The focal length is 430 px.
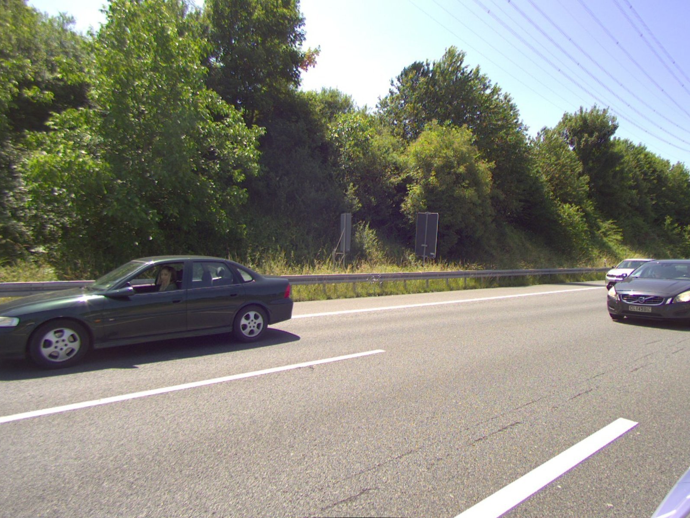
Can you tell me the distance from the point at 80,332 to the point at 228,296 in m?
2.01

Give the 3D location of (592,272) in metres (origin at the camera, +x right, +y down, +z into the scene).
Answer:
(16.23, 0.82, 27.47)

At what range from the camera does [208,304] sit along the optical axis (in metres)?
6.76

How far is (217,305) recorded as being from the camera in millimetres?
6828

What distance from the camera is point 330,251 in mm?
20167

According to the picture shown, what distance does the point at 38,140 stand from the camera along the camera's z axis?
1573cm

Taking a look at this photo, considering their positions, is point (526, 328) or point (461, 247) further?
point (461, 247)

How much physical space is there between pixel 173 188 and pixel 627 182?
180 ft

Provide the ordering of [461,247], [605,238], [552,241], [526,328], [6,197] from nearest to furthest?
[526,328], [6,197], [461,247], [552,241], [605,238]

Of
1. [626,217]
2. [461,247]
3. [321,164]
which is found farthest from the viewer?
[626,217]

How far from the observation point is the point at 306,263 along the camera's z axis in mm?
17951

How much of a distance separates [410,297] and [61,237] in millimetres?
11584

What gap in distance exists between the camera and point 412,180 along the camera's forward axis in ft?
84.9

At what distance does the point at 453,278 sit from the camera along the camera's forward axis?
1964cm

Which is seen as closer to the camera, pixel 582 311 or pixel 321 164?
pixel 582 311

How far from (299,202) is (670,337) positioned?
50.5 ft

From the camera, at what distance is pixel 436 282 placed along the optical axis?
61.9 feet

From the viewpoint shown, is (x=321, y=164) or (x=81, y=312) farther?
(x=321, y=164)

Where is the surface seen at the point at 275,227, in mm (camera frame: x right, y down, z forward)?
(-3126, -1388, 19486)

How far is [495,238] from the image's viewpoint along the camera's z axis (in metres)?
30.3

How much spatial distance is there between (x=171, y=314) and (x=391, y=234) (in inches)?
741

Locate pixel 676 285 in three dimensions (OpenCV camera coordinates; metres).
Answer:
(7.21, 0.56, 9.04)

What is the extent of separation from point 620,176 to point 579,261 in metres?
21.6
